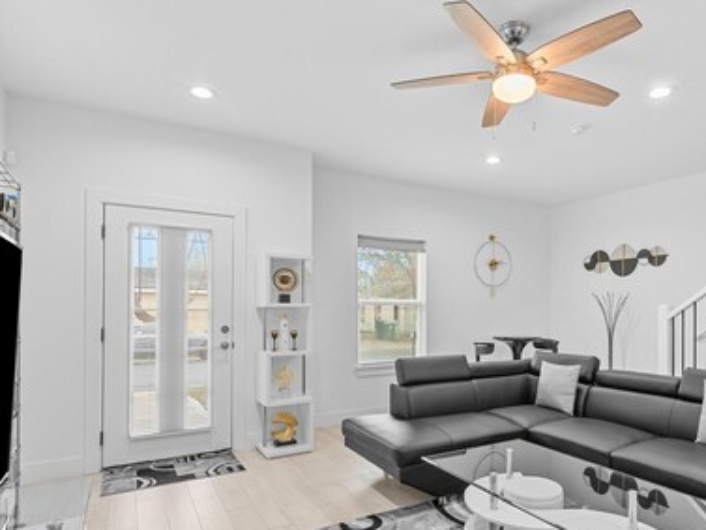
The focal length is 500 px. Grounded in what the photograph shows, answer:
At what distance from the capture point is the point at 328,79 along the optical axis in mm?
3539

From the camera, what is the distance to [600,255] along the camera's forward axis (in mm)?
6207

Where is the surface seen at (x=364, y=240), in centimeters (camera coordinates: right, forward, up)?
(17, 582, 25)

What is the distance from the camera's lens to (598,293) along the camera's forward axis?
6.19 metres

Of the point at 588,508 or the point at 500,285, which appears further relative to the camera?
the point at 500,285

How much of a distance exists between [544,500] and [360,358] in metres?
3.71

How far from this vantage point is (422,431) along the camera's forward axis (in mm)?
3344

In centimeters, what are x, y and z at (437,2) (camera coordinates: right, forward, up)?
(44, 258, 128)

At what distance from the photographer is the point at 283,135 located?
4.71 metres

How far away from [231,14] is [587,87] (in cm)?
190

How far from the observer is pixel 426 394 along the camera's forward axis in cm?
385

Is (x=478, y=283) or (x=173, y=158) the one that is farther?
(x=478, y=283)

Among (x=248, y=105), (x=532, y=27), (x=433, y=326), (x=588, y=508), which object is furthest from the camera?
(x=433, y=326)

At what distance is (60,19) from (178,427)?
2.93 m

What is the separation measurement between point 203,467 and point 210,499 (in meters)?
0.71

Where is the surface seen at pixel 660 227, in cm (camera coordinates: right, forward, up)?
(365, 549, 45)

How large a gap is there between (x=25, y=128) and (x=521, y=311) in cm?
552

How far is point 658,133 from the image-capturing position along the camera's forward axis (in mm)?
4072

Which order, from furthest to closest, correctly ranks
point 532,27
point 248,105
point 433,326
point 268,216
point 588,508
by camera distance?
point 433,326 > point 268,216 > point 248,105 > point 532,27 > point 588,508

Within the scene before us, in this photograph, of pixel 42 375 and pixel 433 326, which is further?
pixel 433 326

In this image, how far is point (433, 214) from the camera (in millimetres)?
6246

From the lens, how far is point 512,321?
6655 mm

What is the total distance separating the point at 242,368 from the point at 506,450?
2.65m
